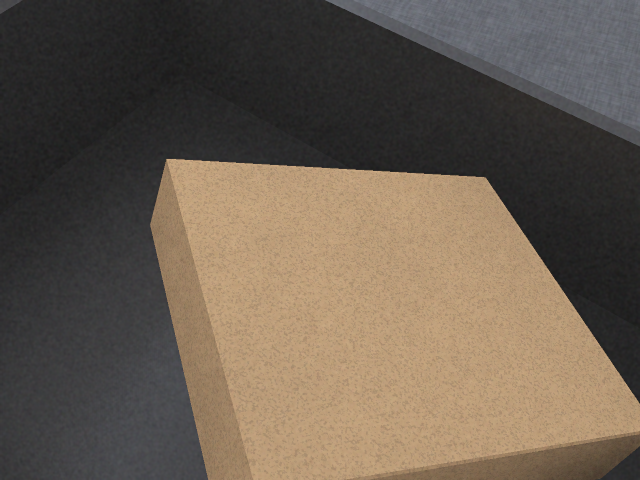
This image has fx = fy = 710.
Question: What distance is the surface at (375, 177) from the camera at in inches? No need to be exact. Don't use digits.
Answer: Twelve inches

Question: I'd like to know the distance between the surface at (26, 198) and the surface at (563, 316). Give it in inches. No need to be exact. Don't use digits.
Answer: Thirteen inches

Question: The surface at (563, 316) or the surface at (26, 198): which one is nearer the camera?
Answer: The surface at (563, 316)

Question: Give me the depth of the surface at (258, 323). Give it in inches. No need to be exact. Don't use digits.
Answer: Nine inches

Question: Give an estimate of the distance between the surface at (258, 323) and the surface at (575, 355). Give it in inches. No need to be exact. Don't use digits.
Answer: Five inches

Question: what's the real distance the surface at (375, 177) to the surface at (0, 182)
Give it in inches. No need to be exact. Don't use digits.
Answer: Nine inches

